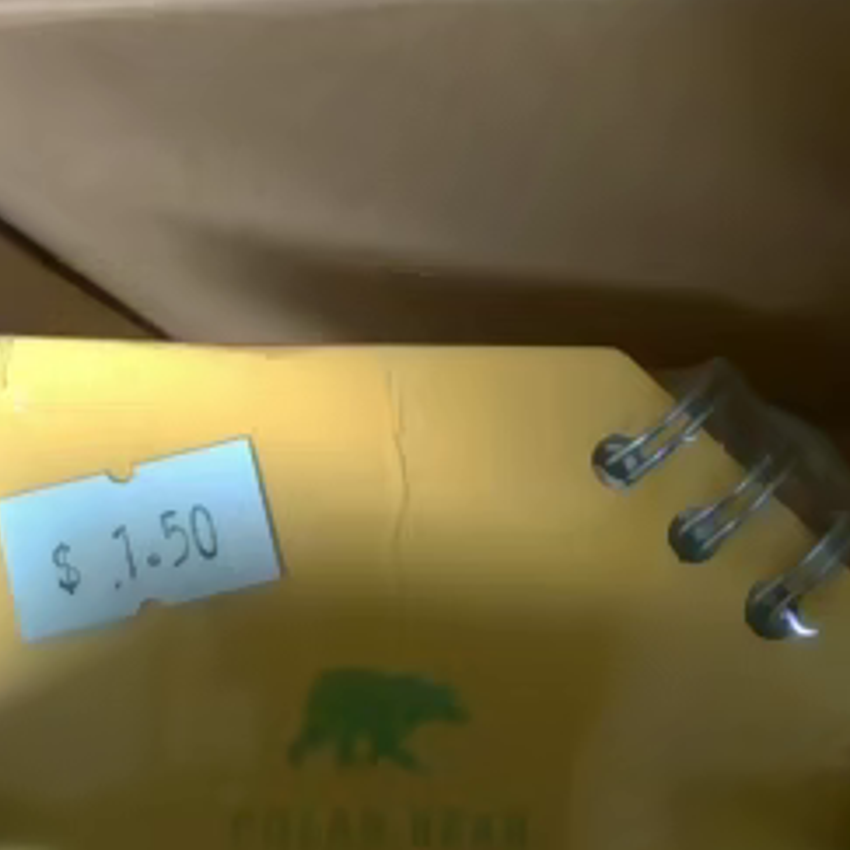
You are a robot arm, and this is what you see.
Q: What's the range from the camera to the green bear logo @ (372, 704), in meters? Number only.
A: 0.078
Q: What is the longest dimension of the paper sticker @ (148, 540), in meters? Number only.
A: 0.019
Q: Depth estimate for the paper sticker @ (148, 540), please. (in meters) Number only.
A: 0.082
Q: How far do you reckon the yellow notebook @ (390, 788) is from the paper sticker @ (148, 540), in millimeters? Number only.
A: 24
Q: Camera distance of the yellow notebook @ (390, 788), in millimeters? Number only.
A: 77
